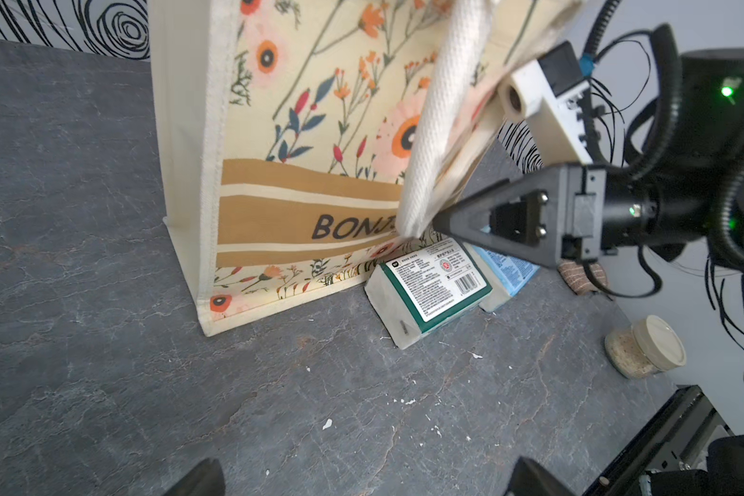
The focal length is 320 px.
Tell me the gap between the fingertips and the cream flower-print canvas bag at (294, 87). 6.3 in from the fingertips.
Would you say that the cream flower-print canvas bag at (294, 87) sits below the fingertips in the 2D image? No.
